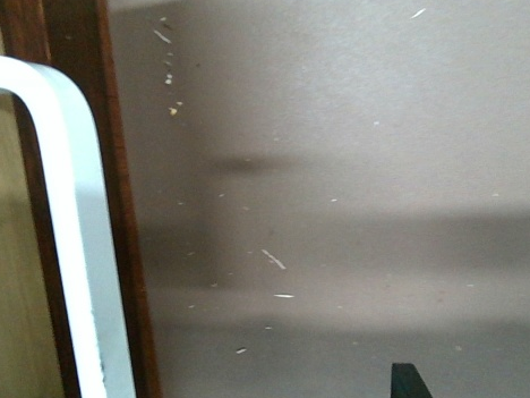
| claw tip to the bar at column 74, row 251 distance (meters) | 0.086 |
